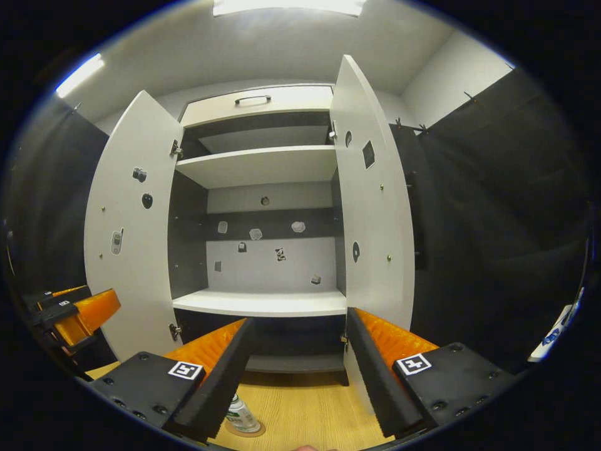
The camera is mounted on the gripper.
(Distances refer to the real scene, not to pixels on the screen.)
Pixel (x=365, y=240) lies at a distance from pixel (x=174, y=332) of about 593 millimeters.
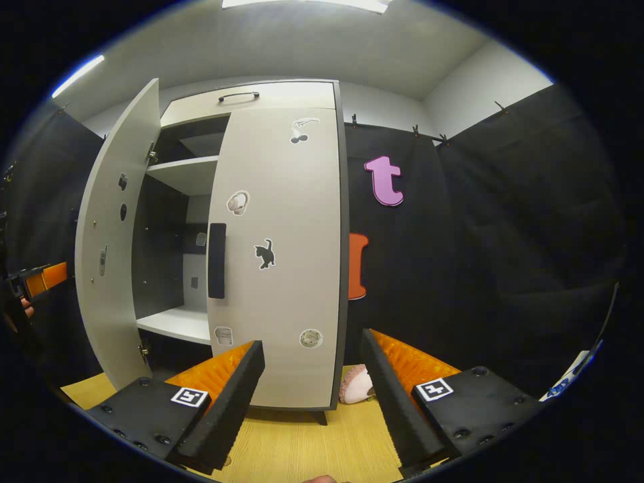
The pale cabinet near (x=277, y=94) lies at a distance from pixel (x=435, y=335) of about 1301 millimeters.
